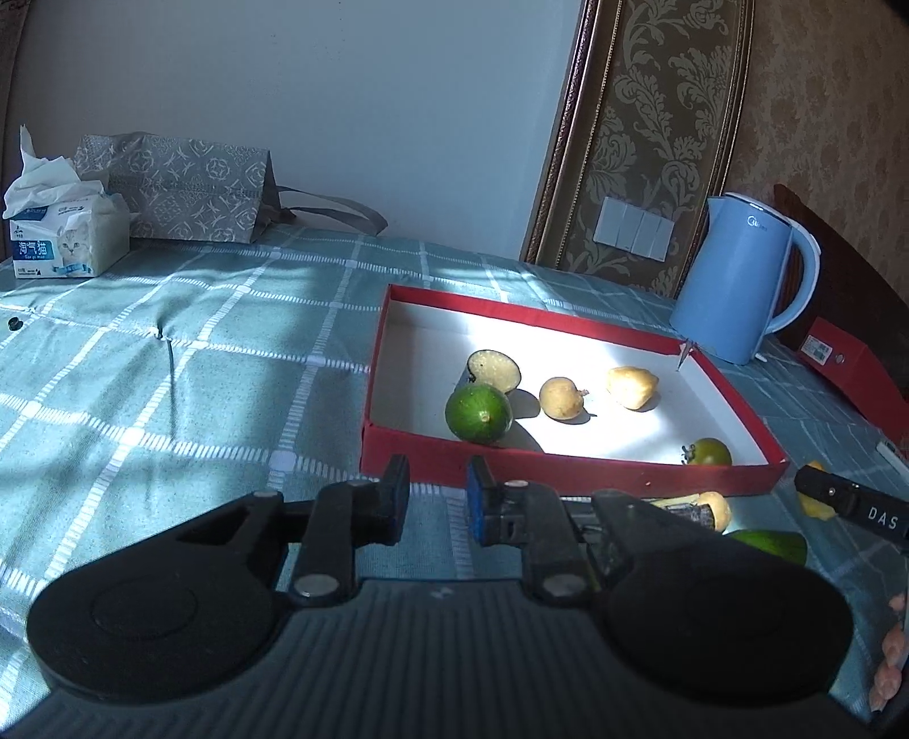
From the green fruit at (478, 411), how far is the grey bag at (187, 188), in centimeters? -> It's about 46.4 centimeters.
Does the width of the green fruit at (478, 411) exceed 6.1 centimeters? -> No
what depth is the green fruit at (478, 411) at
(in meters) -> Roughly 0.185 meters from the viewpoint.
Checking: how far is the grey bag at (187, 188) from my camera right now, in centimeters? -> Around 41.9 centimeters.
